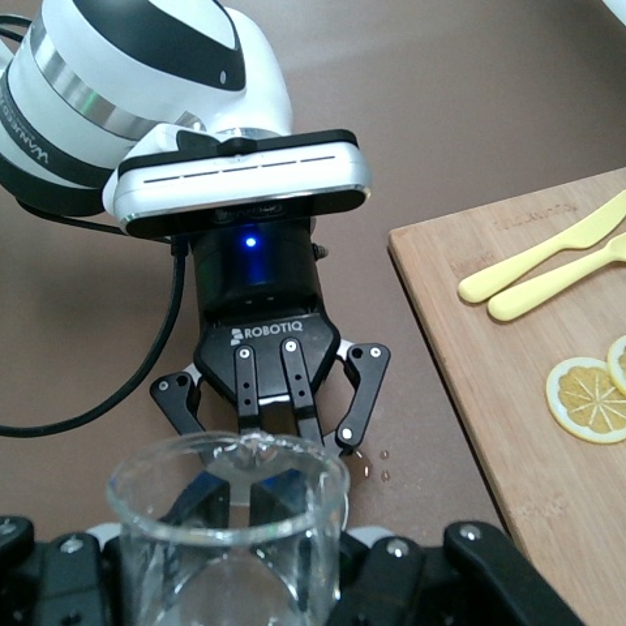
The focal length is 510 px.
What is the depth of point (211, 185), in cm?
23.4
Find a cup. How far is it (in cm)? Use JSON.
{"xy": [234, 518], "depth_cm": 13.9}
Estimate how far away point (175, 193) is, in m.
0.233
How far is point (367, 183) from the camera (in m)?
0.240
